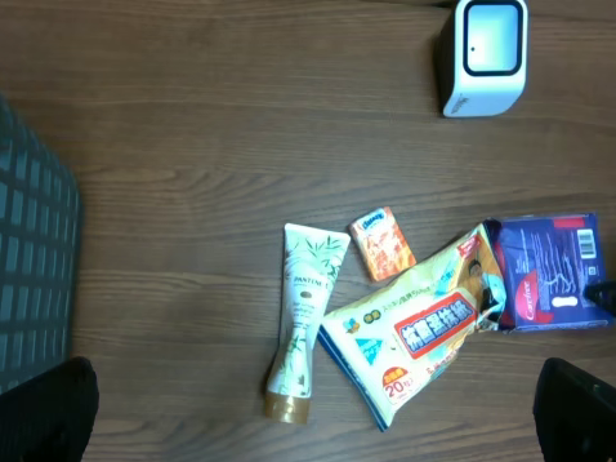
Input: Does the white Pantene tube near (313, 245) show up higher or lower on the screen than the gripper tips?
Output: Higher.
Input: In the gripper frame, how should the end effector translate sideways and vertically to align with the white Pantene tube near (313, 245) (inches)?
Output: Right 0.2 inches and down 6.0 inches.
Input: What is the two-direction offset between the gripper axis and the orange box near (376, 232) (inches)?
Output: Right 3.1 inches and down 5.5 inches.
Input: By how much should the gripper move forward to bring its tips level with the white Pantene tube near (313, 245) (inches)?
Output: 14.0 inches.
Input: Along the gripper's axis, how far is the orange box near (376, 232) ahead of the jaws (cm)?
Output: 36.4 centimeters.
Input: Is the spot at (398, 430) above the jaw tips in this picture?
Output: No.
